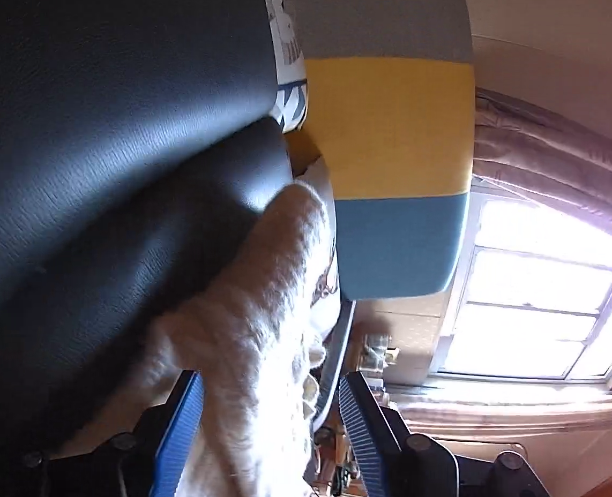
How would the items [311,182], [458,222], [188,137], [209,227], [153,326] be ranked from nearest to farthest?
[153,326], [188,137], [209,227], [311,182], [458,222]

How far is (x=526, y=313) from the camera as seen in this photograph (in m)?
1.36

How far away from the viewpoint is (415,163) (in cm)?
81.9

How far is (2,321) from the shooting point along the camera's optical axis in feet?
0.20

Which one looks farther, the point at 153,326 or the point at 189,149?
the point at 189,149

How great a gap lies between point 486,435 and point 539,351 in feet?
1.91

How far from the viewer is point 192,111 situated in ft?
0.49

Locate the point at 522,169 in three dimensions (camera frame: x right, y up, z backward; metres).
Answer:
(0.691, 0.270, -0.861)

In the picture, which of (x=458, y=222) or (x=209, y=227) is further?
(x=458, y=222)

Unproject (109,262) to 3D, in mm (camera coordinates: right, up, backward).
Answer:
(-72, -3, -105)

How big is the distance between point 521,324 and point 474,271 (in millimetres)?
465

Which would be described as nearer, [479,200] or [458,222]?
[458,222]

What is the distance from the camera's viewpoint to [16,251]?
6.6 centimetres

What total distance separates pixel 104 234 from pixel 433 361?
1835 millimetres

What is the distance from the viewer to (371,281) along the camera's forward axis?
1.03 metres

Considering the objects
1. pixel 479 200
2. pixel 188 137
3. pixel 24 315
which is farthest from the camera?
pixel 479 200

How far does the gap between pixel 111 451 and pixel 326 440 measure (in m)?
1.60

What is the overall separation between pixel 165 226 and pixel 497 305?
161.9 cm

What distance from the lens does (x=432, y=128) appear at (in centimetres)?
76.4

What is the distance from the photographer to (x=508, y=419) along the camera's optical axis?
4.638 feet

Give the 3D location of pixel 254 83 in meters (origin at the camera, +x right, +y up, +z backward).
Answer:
(-0.034, 0.123, -0.220)

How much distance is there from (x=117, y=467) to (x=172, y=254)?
10.3cm

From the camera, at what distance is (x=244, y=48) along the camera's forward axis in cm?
19.8
